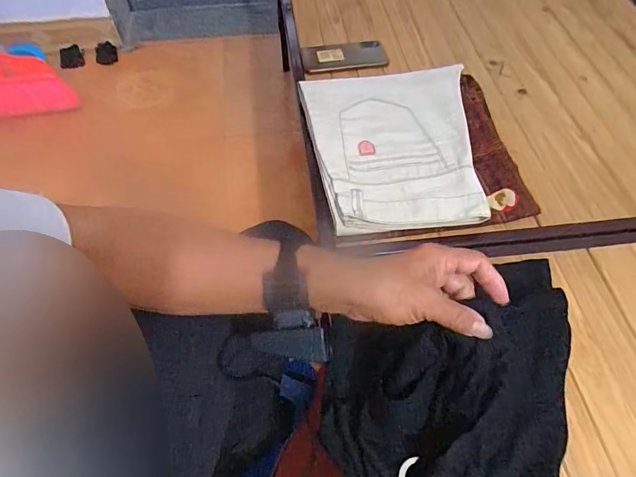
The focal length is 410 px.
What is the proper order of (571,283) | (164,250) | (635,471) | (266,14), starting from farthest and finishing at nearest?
(266,14) → (571,283) → (635,471) → (164,250)

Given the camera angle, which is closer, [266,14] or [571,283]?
[571,283]

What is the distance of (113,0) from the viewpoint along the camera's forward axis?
1376 mm

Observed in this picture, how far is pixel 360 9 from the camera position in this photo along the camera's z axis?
952 mm

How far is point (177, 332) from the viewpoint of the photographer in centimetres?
43.5

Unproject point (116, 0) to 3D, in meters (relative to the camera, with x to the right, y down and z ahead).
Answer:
(-0.668, -0.787, 1.369)

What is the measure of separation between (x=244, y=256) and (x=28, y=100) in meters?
1.231

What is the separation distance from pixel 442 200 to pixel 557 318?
8.16 inches

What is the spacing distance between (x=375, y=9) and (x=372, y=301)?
2.780 ft

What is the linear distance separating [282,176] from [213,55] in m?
0.439

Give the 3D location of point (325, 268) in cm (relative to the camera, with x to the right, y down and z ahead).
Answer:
(0.7, 2.5, 34.5)

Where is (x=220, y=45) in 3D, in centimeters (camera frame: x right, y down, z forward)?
(-29.6, -58.8, 126.1)

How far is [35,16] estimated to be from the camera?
120.4 centimetres

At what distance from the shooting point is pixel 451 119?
0.662 m

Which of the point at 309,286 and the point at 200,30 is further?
the point at 200,30

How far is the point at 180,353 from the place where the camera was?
1.441 feet

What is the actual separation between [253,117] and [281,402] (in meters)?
0.821

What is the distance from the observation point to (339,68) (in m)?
0.774

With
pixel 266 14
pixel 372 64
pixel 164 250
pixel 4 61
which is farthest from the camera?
pixel 266 14

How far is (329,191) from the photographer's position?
1.941ft

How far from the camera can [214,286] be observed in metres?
0.338

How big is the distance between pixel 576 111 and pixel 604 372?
0.446 metres
